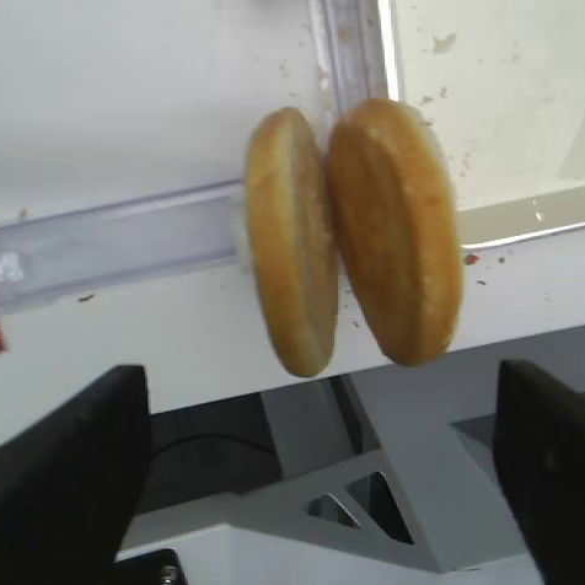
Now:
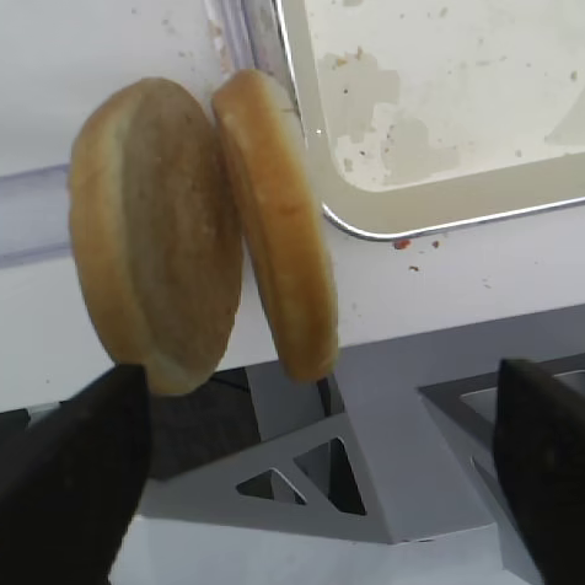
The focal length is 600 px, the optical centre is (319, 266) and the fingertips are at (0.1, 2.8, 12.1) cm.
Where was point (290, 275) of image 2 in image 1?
[433, 255]
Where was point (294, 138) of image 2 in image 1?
[433, 143]
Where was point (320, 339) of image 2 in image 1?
[450, 316]
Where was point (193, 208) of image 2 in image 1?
[316, 216]
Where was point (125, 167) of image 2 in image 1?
[292, 170]
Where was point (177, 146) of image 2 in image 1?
[307, 163]
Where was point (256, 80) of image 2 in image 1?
[391, 103]
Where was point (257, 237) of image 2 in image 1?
[395, 227]
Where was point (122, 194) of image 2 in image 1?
[292, 191]
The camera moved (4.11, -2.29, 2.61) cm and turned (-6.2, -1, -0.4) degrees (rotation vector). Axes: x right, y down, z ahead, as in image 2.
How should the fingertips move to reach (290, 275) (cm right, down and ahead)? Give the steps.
Match in image 1: (433, 255)
Lens distortion: small
With the camera's turn undone = (433, 255) rotated by (6.2, 1, 0.4) degrees = (445, 190)
Shift in x = 445 - 290 = 155 px
Pixels from centre = 445 - 319 = 126 px
Depth = (focal length * move right - pixels from centre * move ahead) / shift = (600 * 4.11 - 126 * 2.61) / 155 = (2466 - 328.86) / 155 = 2137.14 / 155 = 13.8 cm
Right of the camera = (x - centre x) * depth / focal length = (290 - 319) * 13.8 / 600 = -0.7 cm
Down from the camera = (y - centre y) * depth / focal length = (275 - 266) * 13.8 / 600 = 0.2 cm
From the fingertips = (right, down, depth) - fingertips = (-0.7, 0.2, 13.8) - (0.1, 2.8, 12.1) = (-0.8, -2.6, 1.7) cm
Would closing now pinch that exact spot? no
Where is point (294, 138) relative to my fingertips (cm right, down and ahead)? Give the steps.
Match in image 1: (433, 143)
Lens distortion: small
With the camera's turn undone = (433, 143) rotated by (6.2, 1, 0.4) degrees = (448, 74)
Shift in x = 448 - 294 = 154 px
Pixels from centre = 448 - 319 = 129 px
Depth = (focal length * move right - pixels from centre * move ahead) / shift = (600 * 4.11 - 129 * 2.61) / 154 = (2466 - 336.69) / 154 = 2129.31 / 154 = 13.8 cm
Right of the camera = (x - centre x) * depth / focal length = (294 - 319) * 13.8 / 600 = -0.6 cm
Down from the camera = (y - centre y) * depth / focal length = (138 - 266) * 13.8 / 600 = -2.9 cm
From the fingertips = (right, down, depth) - fingertips = (-0.6, -2.9, 13.8) - (0.1, 2.8, 12.1) = (-0.7, -5.7, 1.7) cm
Would closing now pinch that exact spot? no
